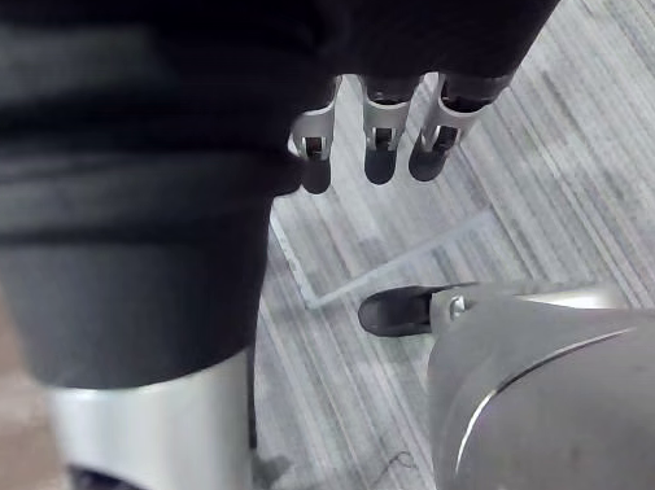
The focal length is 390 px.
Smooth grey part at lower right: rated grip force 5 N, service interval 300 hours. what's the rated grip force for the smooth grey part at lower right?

Its rated grip force is 5 N.

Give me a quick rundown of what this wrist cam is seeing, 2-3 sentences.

The view is mostly filled by parts of a robot hand, with black-tipped silver fingers, dark covering at the top and left, and a smooth grey part at the lower right. Behind it is a grey streaked surface with a pale L-shaped line on it. Nothing is being held between the fingers.

Which one is closer to the lens, pixel (470, 421) or pixel (317, 455), in this image? Reply in plain English.

Pixel (470, 421) is closest.

So is the dark ribbed cover at (126, 123) further from the camera than 3.7 in, would you say? Answer yes or no.

No

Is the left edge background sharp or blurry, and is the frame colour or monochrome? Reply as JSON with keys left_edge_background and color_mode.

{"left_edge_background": "blurry", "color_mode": "colour"}

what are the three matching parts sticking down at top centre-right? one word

Fingers

Quick check: how far is pixel (628, 407) from the dark ribbed cover at (126, 123)? Reply in plain English.

Roughly 4.6 in in a straight line.

